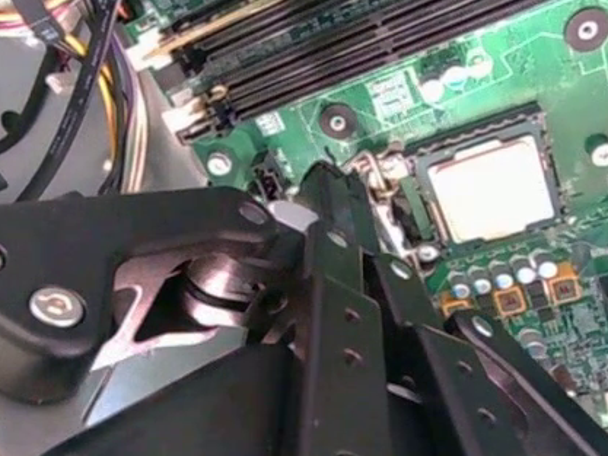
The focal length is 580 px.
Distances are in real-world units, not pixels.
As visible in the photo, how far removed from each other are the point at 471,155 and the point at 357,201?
5.1 centimetres

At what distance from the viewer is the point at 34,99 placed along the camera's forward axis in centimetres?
20.4

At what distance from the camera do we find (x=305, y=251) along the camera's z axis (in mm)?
116

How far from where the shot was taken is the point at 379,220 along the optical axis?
20.0 centimetres

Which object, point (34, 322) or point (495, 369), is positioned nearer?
point (34, 322)

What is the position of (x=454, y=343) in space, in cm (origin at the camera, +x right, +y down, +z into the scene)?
(2.6, 2.0, 10.2)

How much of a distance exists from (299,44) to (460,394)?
0.118 m

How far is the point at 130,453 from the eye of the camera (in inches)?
2.42

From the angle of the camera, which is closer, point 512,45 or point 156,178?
point 512,45

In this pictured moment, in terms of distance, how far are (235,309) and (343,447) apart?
50 mm

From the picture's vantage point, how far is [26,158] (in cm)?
22.3

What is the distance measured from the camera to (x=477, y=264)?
20.8cm

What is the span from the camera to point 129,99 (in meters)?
0.184

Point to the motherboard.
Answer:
[581, 80]

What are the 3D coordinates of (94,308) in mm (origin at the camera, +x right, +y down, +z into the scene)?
(-27, 10, 74)

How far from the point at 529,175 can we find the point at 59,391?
15.5cm

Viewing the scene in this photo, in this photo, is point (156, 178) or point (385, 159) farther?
point (156, 178)

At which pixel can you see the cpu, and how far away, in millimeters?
(487, 188), 186 millimeters

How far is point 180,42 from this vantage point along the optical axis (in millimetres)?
142
